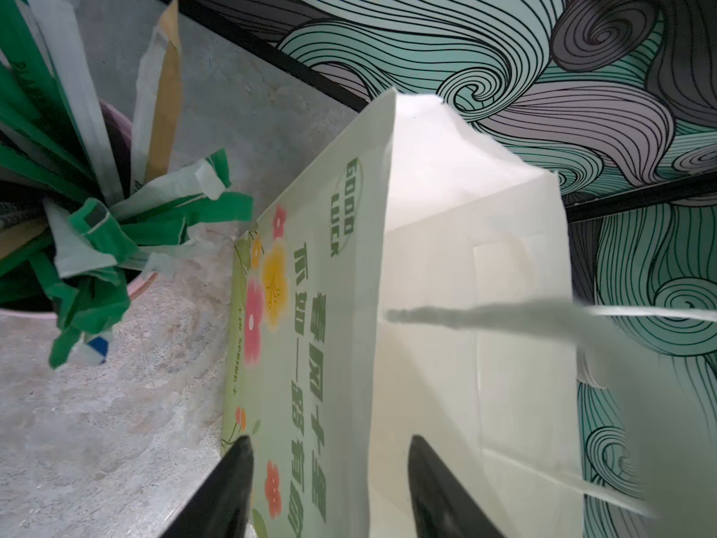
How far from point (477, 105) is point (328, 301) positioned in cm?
49.1

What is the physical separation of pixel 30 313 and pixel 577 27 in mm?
547

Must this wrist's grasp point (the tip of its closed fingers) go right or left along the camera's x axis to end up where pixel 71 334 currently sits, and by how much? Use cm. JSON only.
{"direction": "left", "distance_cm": 8.0}

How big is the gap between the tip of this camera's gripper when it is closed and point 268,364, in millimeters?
102

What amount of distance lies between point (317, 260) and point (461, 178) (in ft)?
0.302

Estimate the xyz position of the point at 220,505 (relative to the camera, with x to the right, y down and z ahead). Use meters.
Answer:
(-0.030, 0.048, 0.062)

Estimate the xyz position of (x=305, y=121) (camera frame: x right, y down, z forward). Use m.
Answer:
(-0.070, -0.177, 0.390)

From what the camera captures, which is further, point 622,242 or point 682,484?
point 622,242

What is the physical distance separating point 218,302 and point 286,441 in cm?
20.1

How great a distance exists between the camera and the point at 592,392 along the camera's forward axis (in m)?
0.712

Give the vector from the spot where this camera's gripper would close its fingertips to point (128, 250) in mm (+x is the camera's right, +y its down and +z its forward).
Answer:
(-77, -60, 13)

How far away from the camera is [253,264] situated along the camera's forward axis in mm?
240

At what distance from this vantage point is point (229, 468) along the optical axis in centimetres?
7.3

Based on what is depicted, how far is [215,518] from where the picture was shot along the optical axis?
5.9 centimetres

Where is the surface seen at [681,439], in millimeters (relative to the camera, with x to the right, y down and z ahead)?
(113, 56, 116)

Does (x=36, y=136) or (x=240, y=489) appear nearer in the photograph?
(x=240, y=489)

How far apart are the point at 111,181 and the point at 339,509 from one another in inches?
7.48

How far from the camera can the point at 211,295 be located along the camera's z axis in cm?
30.0

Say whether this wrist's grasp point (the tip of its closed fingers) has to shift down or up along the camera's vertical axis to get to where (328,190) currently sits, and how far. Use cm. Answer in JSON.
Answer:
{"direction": "up", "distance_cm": 8.4}

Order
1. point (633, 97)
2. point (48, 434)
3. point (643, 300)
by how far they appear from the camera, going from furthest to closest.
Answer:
point (643, 300), point (633, 97), point (48, 434)

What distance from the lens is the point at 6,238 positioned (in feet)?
0.348

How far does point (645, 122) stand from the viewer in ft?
1.704

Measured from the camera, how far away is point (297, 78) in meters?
0.390

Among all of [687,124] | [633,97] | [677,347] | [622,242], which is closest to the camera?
[633,97]

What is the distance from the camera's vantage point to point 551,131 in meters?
0.548

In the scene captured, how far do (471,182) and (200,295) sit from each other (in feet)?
0.861

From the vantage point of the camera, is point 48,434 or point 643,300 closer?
point 48,434
